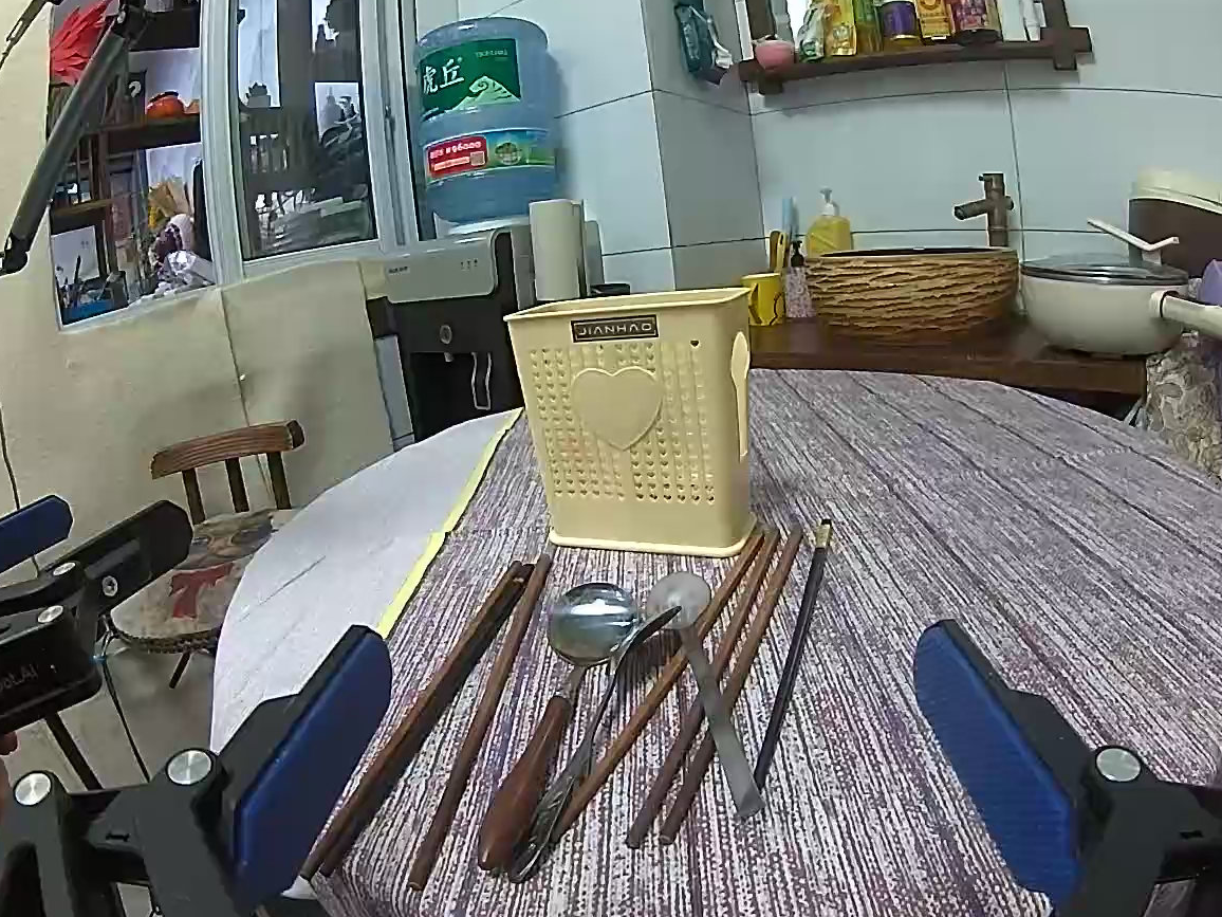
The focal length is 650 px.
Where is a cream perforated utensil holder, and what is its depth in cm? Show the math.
Pixel: (640, 423)
Edge pixels: (530, 430), (747, 421)
Size in the image = √((747 - 530)² + (430 - 421)²) = 217 px
Real size ≈ 13.4 cm
Distance from the camera = focal length · real size / size in the image = 650 · 13.4 / 217 = 40.1 cm
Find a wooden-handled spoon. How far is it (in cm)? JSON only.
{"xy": [569, 675], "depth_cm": 28.8}
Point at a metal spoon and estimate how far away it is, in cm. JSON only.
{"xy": [701, 670], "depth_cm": 27.7}
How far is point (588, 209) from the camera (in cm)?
119.2
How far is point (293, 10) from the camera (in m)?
0.95
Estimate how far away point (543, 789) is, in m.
0.22
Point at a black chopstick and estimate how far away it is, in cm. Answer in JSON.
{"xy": [796, 659], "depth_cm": 28.0}
